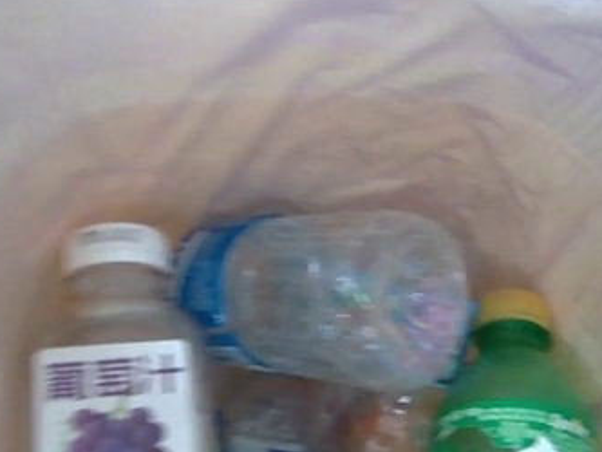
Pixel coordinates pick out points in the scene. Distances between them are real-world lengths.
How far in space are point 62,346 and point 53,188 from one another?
0.059m

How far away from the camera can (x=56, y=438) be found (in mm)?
242

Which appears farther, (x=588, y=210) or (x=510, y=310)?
(x=510, y=310)

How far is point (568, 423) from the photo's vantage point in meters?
0.246

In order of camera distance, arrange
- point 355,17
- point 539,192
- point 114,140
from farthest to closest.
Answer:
point 539,192, point 114,140, point 355,17

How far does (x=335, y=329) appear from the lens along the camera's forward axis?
0.255 meters

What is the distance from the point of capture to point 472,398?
0.847 ft

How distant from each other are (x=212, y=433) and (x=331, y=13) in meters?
0.152

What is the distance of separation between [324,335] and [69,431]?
0.312 ft

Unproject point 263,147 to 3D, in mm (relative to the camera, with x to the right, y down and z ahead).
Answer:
(-14, -29, 271)

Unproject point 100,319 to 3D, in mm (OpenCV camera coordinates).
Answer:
(-75, 35, 266)

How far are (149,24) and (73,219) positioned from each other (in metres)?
0.095

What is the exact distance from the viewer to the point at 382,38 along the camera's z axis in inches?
8.66

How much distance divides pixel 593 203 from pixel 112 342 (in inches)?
7.08

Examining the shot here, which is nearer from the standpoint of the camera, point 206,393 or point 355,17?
point 355,17

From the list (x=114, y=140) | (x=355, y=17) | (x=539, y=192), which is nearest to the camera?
(x=355, y=17)

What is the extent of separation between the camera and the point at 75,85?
20.8 cm

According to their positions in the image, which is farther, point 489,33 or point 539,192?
point 539,192

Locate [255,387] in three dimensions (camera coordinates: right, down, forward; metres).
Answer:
(-0.022, 0.080, 0.349)

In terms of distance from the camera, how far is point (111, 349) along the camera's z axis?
0.256 metres

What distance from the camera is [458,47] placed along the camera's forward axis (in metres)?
0.222

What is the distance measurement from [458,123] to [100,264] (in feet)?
0.476

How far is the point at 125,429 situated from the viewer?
0.806ft
